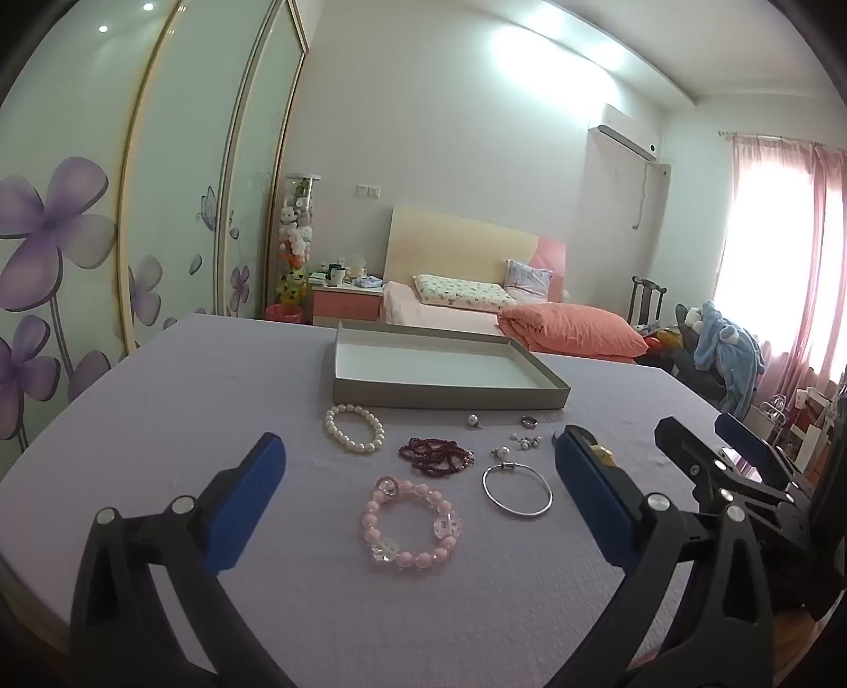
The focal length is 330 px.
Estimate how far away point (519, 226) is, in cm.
241.3
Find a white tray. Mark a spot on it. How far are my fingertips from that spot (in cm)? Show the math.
Where the fingertips would meet: pixel (421, 430), depth ≈ 13.1 cm
White tray: pixel (395, 366), depth ≈ 48.3 cm
Ahead = object depth - fingertip depth = 48.3 - 13.1 = 35.2 cm
Right of the fingertips ≈ -3.9 cm
Down from the fingertips ≈ -0.4 cm
Distance = sqrt(ahead^2 + right^2 + down^2) = sqrt(35.2^2 + (-3.9)^2 + (-0.4)^2) = 35.4 cm
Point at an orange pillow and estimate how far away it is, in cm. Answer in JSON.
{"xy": [566, 328], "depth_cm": 138.1}
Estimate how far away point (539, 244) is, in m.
2.443
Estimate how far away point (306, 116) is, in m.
1.811
